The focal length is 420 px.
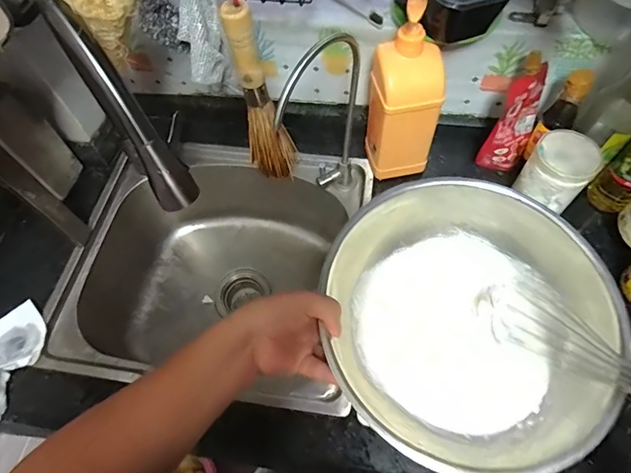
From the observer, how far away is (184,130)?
0.764m

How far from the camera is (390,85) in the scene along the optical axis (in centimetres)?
55.2

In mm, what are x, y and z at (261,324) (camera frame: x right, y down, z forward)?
(-48, 76, 377)

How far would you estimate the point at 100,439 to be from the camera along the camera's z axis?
1.079ft

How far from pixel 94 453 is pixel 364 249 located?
29.1 cm

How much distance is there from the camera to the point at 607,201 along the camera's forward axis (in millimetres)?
666

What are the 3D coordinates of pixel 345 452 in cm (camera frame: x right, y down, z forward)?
(3.5, 25.5, 52.7)

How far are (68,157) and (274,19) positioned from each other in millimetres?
415

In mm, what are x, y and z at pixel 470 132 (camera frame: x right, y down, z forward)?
(271, -183, 723)

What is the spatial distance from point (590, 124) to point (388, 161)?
299 millimetres

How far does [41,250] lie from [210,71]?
47.3cm

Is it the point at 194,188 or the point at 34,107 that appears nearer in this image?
the point at 194,188

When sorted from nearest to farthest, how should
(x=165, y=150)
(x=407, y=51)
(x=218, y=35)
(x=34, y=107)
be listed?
(x=218, y=35) < (x=165, y=150) < (x=407, y=51) < (x=34, y=107)

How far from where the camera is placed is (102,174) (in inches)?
29.27

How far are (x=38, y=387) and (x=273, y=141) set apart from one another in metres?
0.448

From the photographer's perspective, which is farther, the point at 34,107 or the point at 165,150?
the point at 34,107

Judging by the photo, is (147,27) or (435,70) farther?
(435,70)

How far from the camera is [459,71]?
62.9cm

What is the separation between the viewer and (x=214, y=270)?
870 mm

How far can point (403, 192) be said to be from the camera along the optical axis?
45.0cm

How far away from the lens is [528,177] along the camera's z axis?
60.9 centimetres

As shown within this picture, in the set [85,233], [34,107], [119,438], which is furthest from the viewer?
[85,233]

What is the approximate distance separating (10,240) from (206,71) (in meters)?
0.518
